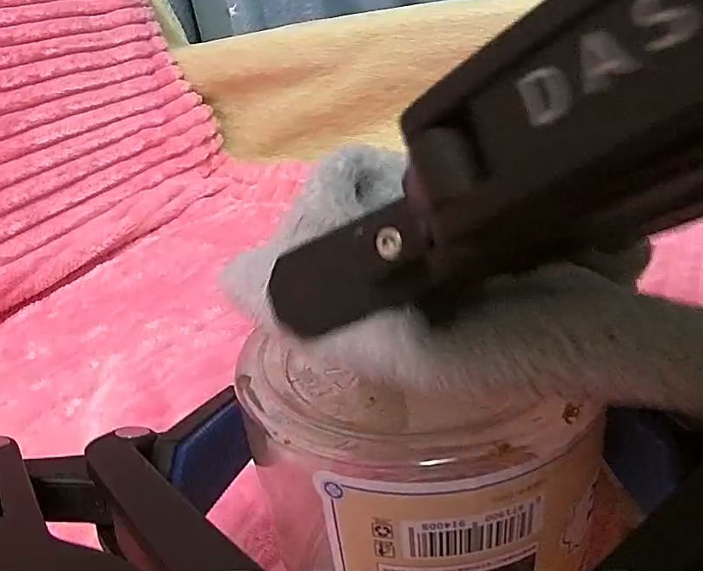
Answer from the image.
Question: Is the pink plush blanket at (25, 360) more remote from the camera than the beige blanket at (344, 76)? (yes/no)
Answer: no

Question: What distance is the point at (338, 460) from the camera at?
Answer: 0.102 meters

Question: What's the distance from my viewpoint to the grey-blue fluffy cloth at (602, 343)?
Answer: 0.104 meters

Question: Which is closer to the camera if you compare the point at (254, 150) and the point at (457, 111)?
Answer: the point at (457, 111)

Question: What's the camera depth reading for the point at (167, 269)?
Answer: 0.435 meters

